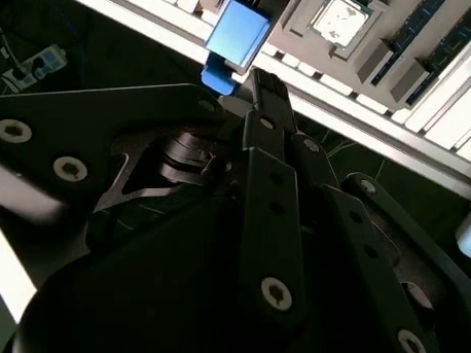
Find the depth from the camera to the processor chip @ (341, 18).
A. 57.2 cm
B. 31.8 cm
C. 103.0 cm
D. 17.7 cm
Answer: B
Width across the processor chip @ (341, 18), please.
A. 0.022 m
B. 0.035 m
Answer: B
